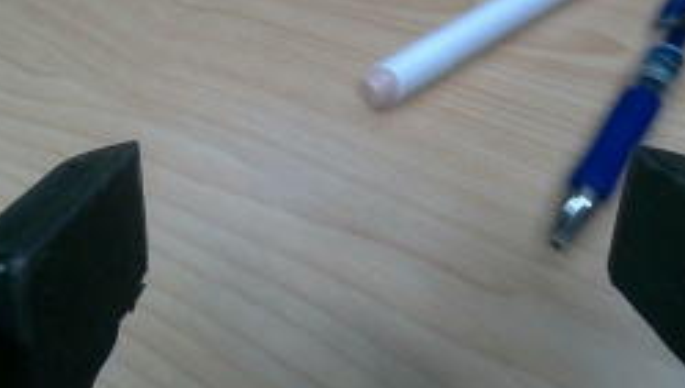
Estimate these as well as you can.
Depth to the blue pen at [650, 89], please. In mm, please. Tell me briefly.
Maybe 168 mm.

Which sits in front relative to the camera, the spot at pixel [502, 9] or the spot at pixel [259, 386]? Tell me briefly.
The spot at pixel [259, 386], it seems.

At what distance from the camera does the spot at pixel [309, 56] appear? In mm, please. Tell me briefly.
Roughly 193 mm.

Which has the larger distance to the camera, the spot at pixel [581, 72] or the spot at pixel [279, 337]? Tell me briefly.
Farther: the spot at pixel [581, 72]

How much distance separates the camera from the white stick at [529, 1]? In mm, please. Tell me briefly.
189 mm.

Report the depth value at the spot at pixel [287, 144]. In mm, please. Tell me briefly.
It's roughly 173 mm from the lens.

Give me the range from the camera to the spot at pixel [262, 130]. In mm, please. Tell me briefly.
The spot at pixel [262, 130] sits about 177 mm away.

